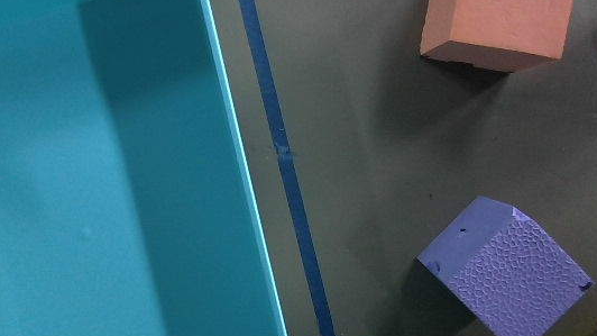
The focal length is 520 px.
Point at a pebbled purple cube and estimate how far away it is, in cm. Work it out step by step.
Pixel: (493, 256)
Endpoints: (469, 307), (544, 231)
Size in the image = sqrt((544 - 469)^2 + (307 - 231)^2) = 107 px
Physical size: about 6.0 cm
Distance from the camera = focal length * physical size / size in the image = 520 * 6.0 / 107 = 29.2 cm
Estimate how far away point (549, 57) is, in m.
0.285
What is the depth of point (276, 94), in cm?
34.8
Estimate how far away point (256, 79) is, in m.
0.348
